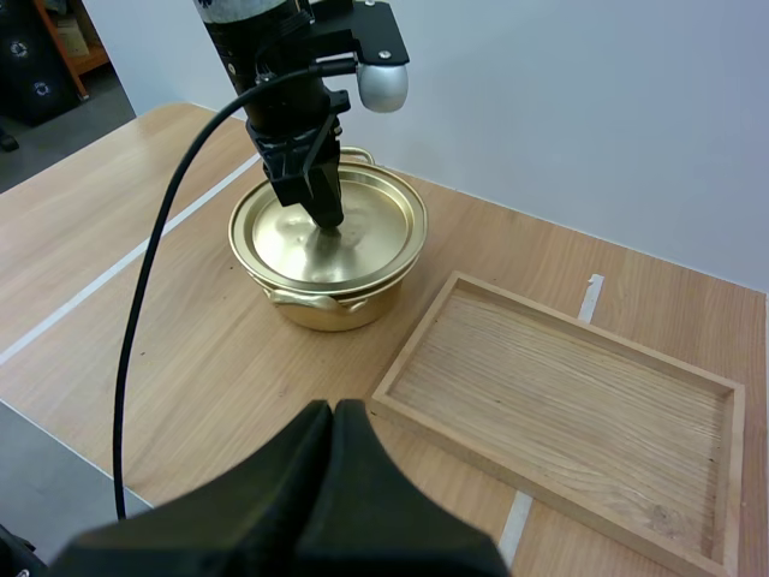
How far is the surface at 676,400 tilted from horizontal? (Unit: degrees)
1 deg
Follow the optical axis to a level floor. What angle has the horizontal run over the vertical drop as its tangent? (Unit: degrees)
41 deg
